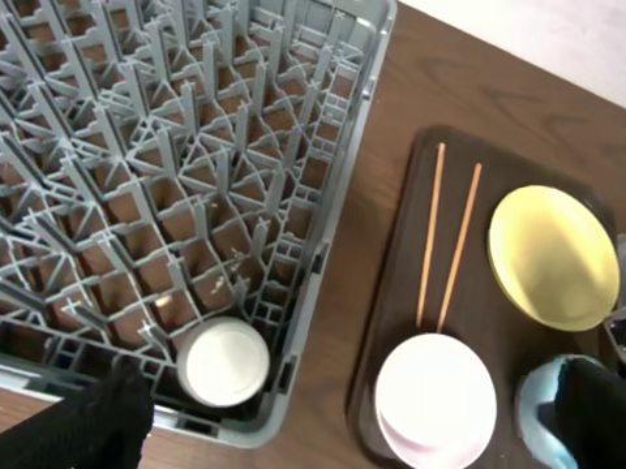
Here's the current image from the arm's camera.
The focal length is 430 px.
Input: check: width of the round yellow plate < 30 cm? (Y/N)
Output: Y
